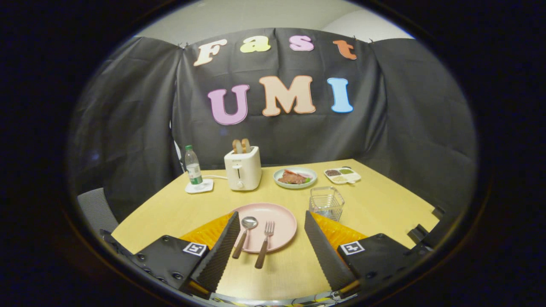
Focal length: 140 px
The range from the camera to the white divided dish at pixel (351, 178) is 571 millimetres.
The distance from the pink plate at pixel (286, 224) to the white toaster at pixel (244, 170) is 287 millimetres.
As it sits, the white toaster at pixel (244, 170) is 174 millimetres tall.
